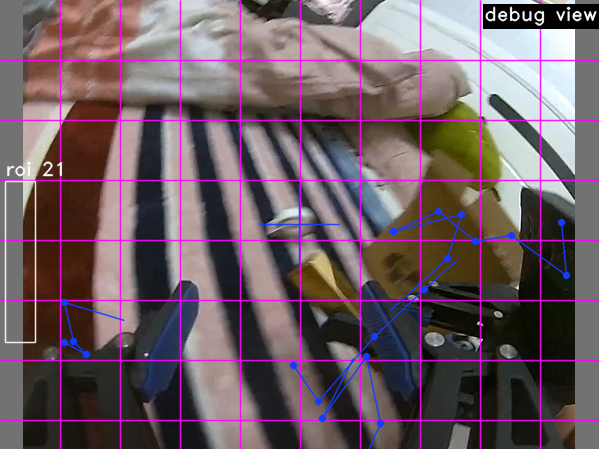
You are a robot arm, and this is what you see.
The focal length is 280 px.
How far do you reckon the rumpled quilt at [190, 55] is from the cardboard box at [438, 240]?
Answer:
41.1 centimeters
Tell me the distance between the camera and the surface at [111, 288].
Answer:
16.5 centimeters
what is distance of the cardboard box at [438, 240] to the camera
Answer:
27.4 centimeters
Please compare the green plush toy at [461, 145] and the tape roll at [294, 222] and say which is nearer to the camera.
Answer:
the tape roll
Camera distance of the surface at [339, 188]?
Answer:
47.3 centimeters
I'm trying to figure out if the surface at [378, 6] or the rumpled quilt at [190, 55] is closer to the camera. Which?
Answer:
the rumpled quilt at [190, 55]
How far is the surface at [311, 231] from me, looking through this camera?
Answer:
35.0 centimeters
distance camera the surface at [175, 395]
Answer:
14.4 centimeters
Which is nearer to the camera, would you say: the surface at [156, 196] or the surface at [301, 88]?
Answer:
the surface at [156, 196]
